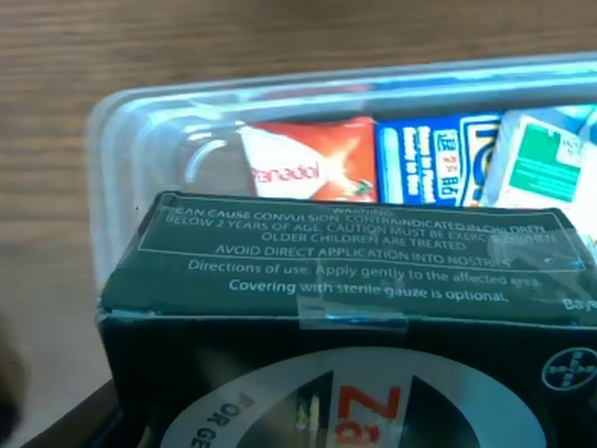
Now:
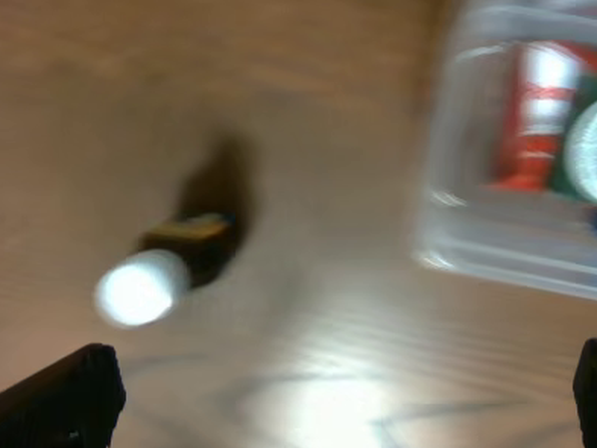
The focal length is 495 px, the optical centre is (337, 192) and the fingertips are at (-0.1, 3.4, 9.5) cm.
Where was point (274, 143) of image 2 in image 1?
[17, 304]
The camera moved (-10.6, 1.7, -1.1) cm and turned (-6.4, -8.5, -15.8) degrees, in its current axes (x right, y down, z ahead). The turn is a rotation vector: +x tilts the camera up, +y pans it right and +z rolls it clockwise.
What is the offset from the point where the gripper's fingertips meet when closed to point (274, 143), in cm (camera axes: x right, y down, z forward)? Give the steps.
Match in image 1: (17, 304)
Lens distortion: small
Corrected for the turn = (17, 304) rotated by (6.4, 8.5, 15.8) degrees = (105, 168)
Shift in x = 105 − 274 = -169 px
Pixels from centre = 105 − 337 = -232 px
Depth = (focal length × move right − pixels from centre × move ahead) / shift = (495 × (-10.6) − (-232) × (-1.1)) / (-169) = (-5247 − 255.2) / (-169) = -5502.2 / (-169) = 32.6 cm
Right of the camera = (x − centre x) × depth / focal length = (274 − 337) × 32.6 / 495 = -4.1 cm
Down from the camera = (y − centre y) × depth / focal length = (143 − 192) × 32.6 / 495 = -3.2 cm
From the fingertips = (right, down, depth) − fingertips = (-4.1, -3.2, 32.6) − (-0.1, 3.4, 9.5) = (-4.0, -6.6, 23.1) cm
Between the fingers? no
